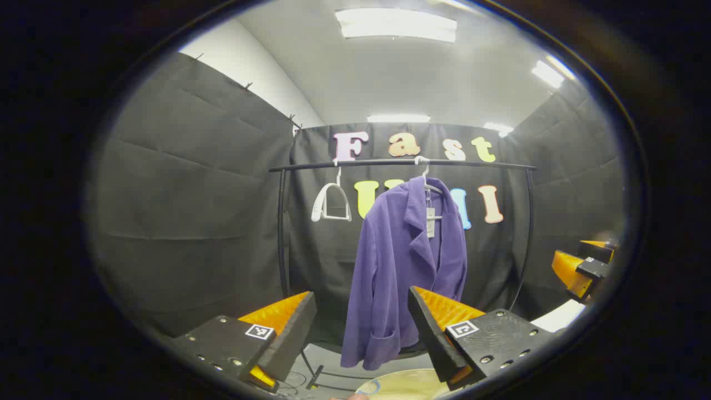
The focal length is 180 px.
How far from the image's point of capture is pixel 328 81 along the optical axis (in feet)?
6.688

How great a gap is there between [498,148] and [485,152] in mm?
167

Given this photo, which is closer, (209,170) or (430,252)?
(430,252)

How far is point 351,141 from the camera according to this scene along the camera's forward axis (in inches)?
54.52

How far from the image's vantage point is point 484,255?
88.6 cm

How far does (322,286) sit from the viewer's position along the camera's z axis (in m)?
1.069

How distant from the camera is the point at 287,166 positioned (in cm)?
58.0

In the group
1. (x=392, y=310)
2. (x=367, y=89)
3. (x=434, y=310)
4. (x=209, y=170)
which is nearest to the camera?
(x=434, y=310)

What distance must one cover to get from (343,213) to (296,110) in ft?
6.396

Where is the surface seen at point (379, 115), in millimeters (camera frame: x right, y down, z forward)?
(439, -1706, 2788)

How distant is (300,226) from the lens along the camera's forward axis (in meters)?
1.231

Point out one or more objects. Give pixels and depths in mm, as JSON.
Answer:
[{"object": "rail", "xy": [390, 161], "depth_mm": 519}, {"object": "purple jacket", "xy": [403, 266], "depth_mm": 391}]

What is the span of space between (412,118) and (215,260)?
330.3 cm

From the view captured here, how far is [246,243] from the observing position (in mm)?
912

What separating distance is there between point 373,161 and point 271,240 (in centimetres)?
98.1

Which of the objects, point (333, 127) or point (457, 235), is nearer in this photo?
point (457, 235)

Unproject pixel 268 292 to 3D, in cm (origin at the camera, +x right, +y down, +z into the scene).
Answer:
(-60.1, 72.4, 97.0)

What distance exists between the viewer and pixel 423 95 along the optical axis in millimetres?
2035
